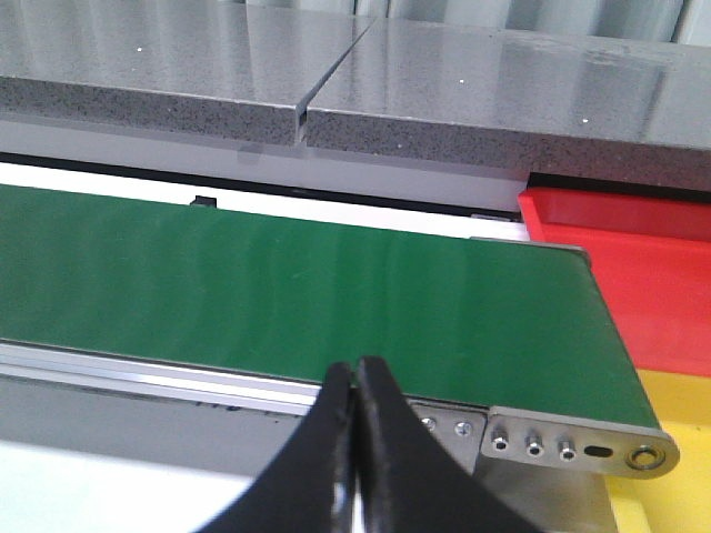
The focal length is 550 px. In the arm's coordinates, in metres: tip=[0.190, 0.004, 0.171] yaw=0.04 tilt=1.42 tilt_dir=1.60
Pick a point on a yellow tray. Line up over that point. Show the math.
Yellow tray: at (678, 412)
Spot straight below the gripper: below the picture
Offset right in the picture: about 0.196 m
Offset up in the picture: about 0.153 m
Picture right, in the arm's axes = (cos(yaw), sin(yaw)) = (cos(0.04), sin(0.04)) = (0.999, 0.040)
Picture up, in the arm's axes = (-sin(yaw), cos(yaw)) = (-0.040, 0.999)
Move = offset right * picture right + offset up * picture up = 0.196 * (0.999, 0.040) + 0.153 * (-0.040, 0.999) = (0.190, 0.161) m
New position = tip + move = (0.190, 0.004) + (0.190, 0.161) = (0.380, 0.165) m
Distance to move = sqrt(0.190^2 + 0.161^2) = 0.249 m
Lined up before moving (within 0.02 m)? 0.249 >= 0.02, so no
